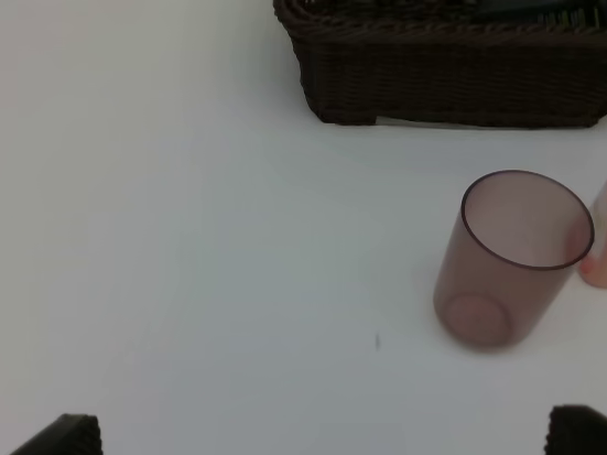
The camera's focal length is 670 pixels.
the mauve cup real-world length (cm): 11.2
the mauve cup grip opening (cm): 6.8
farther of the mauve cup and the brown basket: brown basket
